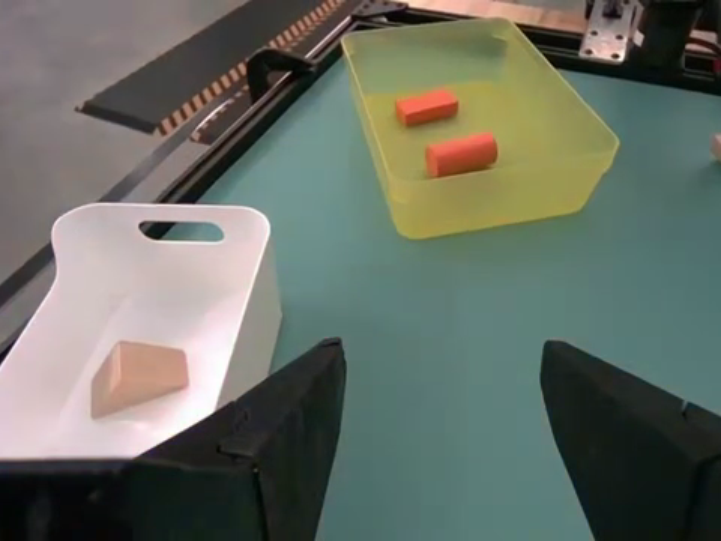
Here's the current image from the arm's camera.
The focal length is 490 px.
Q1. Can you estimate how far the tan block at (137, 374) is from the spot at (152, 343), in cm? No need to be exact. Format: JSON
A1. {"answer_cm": 4}

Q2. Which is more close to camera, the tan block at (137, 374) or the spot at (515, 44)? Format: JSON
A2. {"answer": "tan block at (137, 374)"}

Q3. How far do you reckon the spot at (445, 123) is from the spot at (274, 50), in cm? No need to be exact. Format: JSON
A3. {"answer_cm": 21}

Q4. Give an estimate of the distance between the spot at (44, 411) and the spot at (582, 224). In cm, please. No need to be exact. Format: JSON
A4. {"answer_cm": 40}

